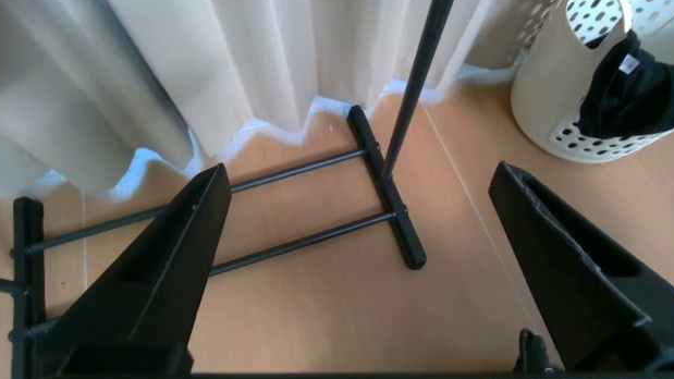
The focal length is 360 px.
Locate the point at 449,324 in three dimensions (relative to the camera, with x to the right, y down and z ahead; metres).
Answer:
(0.221, 0.265, 0.700)

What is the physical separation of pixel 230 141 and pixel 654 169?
1029 millimetres

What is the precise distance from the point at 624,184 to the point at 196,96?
3.169 ft

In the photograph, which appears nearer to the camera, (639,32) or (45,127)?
(45,127)

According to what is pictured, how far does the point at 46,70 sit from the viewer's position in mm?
548

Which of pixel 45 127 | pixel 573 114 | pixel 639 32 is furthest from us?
pixel 639 32

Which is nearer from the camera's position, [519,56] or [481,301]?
[481,301]

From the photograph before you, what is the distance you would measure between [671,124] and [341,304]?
2.050ft

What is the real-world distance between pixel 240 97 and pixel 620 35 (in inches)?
26.48

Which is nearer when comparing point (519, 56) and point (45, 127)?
point (45, 127)

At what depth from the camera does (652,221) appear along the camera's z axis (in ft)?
2.62

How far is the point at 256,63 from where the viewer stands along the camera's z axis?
651 millimetres

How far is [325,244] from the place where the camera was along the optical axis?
0.76m

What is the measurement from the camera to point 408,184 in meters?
0.82

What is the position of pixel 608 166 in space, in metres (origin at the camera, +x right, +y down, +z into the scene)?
(0.654, -0.057, 0.856)

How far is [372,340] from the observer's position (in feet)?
2.25

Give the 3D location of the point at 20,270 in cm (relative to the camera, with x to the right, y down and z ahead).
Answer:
(-63.3, 16.2, 70.4)

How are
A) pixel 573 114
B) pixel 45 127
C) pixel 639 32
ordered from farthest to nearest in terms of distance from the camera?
pixel 639 32
pixel 573 114
pixel 45 127

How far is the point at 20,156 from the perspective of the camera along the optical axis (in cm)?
70.8

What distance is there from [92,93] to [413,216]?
663mm

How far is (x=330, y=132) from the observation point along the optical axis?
0.88 m

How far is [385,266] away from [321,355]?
215 millimetres

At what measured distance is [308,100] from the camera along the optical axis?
0.82 m
